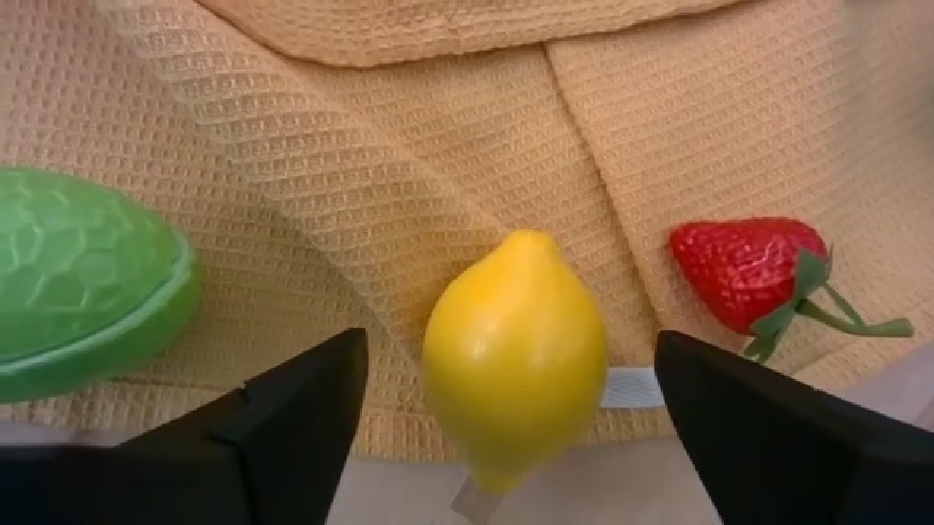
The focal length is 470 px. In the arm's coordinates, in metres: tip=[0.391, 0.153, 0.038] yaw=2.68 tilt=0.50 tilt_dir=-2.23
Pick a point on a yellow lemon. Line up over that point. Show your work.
Yellow lemon: at (514, 355)
Spot straight below the gripper: (514, 350)
Gap right in the picture ≈ -0.002 m
Gap up in the picture ≈ -0.001 m
Picture right, in the arm's axes = (cos(yaw), sin(yaw)) = (cos(2.68), sin(2.68)) = (-0.895, 0.445)
Picture up, in the arm's axes = (-sin(yaw), cos(yaw)) = (-0.445, -0.895)
Move = gap right · picture right + gap up · picture up = -0.002 · (-0.895, 0.445) + (-0.001) · (-0.445, -0.895) = (0.002, 0.000) m
Goal = tip + move = (0.391, 0.153) + (0.002, 0.000) = (0.393, 0.153) m
Distance to move = √(0.002² + 0.000²) = 0.002 m
Lined up already (within 0.02 m)? 0.002 < 0.02, so yes
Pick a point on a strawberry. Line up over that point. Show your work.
Strawberry: at (752, 273)
Spot straight below the gripper: (514, 350)
Gap right in the picture ≈ 0.060 m
Gap up in the picture ≈ 0.019 m
Picture right, in the arm's axes = (cos(yaw), sin(yaw)) = (cos(2.68), sin(2.68)) = (-0.895, 0.445)
Picture up, in the arm's axes = (-sin(yaw), cos(yaw)) = (-0.445, -0.895)
Move = gap right · picture right + gap up · picture up = 0.060 · (-0.895, 0.445) + 0.019 · (-0.445, -0.895) = (-0.062, 0.010) m
Goal = tip + move = (0.391, 0.153) + (-0.062, 0.010) = (0.329, 0.163) m
Distance to move = √((-0.062)² + 0.010²) = 0.063 m
Lined up already (within 0.02 m)? 0.063 ≥ 0.02, so no
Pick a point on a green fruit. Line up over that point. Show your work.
Green fruit: at (80, 298)
Spot straight below the gripper: (514, 350)
Gap right in the picture ≈ -0.084 m
Gap up in the picture ≈ 0.010 m
Picture right, in the arm's axes = (cos(yaw), sin(yaw)) = (cos(2.68), sin(2.68)) = (-0.895, 0.445)
Picture up, in the arm's axes = (-sin(yaw), cos(yaw)) = (-0.445, -0.895)
Move = gap right · picture right + gap up · picture up = -0.084 · (-0.895, 0.445) + 0.010 · (-0.445, -0.895) = (0.071, -0.046) m
Goal = tip + move = (0.391, 0.153) + (0.071, -0.046) = (0.462, 0.107) m
Distance to move = √(0.071² + (-0.046)²) = 0.085 m
Lined up already (within 0.02 m)? 0.085 ≥ 0.02, so no
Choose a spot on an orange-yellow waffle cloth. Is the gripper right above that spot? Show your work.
Orange-yellow waffle cloth: at (365, 174)
Spot straight below the gripper: (514, 350)
Gap right in the picture ≈ -0.034 m
Gap up in the picture ≈ 0.040 m
Picture right, in the arm's axes = (cos(yaw), sin(yaw)) = (cos(2.68), sin(2.68)) = (-0.895, 0.445)
Picture up, in the arm's axes = (-sin(yaw), cos(yaw)) = (-0.445, -0.895)
Move = gap right · picture right + gap up · picture up = -0.034 · (-0.895, 0.445) + 0.040 · (-0.445, -0.895) = (0.013, -0.051) m
Goal = tip + move = (0.391, 0.153) + (0.013, -0.051) = (0.404, 0.102) m
Distance to move = √(0.013² + (-0.051)²) = 0.053 m
Lined up (within 0.02 m)? 0.053 ≥ 0.02, so no
